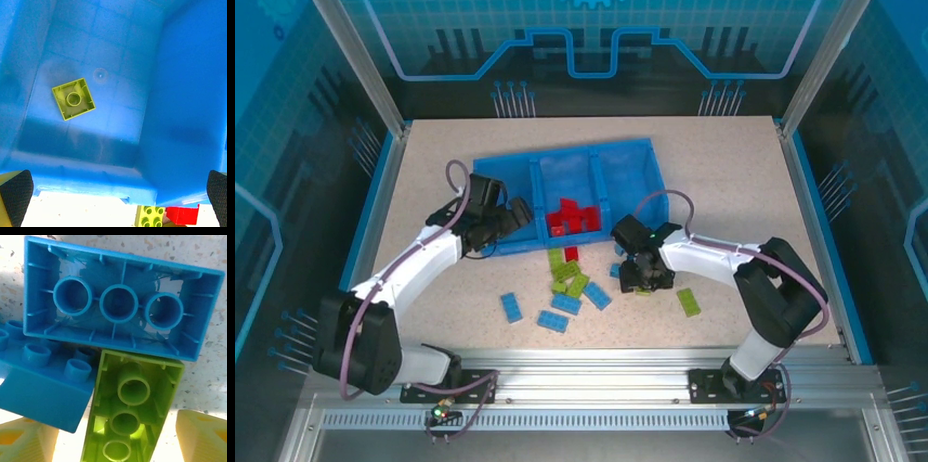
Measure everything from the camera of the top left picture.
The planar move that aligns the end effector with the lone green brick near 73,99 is 1.8 inches left and 0.1 inches up.
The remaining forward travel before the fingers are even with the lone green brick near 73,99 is 3.9 inches.
